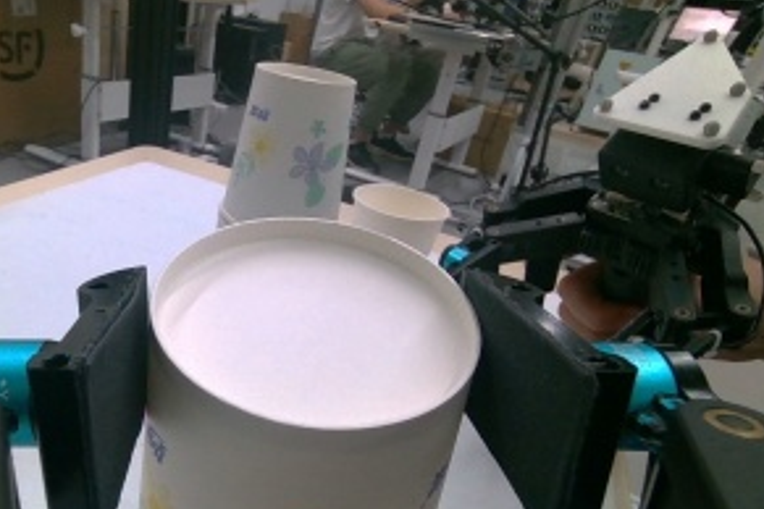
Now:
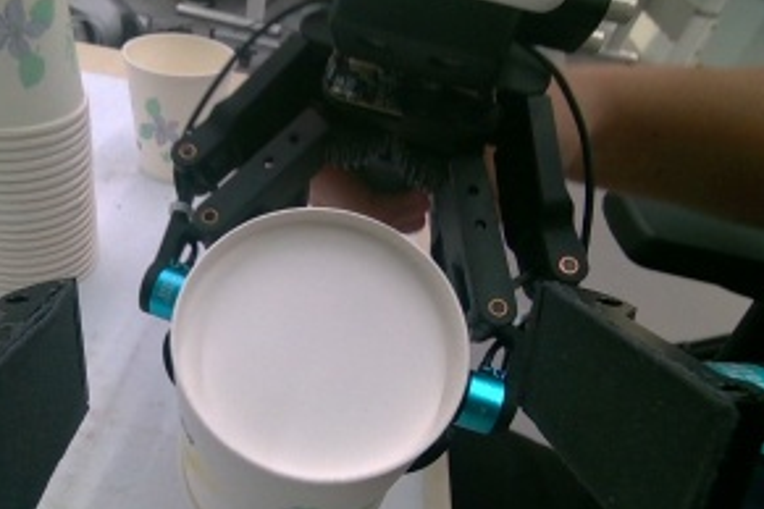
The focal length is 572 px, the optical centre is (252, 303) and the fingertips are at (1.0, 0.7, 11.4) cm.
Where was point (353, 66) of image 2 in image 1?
[608, 196]
